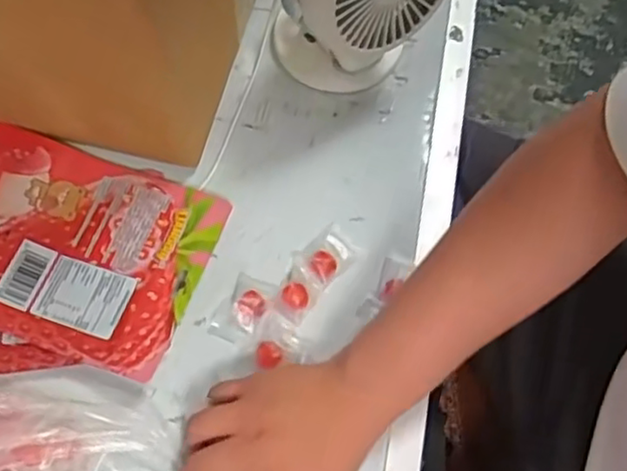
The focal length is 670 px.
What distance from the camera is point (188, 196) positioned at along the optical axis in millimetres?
537

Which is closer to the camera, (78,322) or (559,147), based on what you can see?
(559,147)

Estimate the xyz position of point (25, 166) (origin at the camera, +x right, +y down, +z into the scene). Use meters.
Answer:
(-0.232, -0.056, 0.540)

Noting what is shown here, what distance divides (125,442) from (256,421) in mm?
101

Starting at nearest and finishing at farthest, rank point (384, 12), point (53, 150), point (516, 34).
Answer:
point (384, 12) < point (53, 150) < point (516, 34)

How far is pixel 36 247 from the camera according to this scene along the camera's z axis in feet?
1.701

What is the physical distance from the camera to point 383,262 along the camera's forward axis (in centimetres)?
52.8

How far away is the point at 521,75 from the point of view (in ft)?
4.495

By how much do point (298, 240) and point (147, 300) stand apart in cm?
12.7

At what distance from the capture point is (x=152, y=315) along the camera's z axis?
49.3 cm

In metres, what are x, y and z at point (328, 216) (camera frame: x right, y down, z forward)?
(0.012, -0.015, 0.548)

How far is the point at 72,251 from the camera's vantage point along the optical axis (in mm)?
523

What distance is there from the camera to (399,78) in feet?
1.951

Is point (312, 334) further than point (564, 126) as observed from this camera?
Yes

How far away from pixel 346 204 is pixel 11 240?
0.264 m

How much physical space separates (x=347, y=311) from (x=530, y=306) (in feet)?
0.461

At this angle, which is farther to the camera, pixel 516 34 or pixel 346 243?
pixel 516 34

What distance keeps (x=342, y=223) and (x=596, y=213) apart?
203mm

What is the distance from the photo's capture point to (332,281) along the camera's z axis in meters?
0.521

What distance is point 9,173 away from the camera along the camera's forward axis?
1.754ft

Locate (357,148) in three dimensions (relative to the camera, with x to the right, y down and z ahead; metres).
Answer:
(0.038, -0.075, 0.575)

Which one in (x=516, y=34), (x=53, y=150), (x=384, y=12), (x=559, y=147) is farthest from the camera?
(x=516, y=34)

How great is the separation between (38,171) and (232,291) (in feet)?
0.608
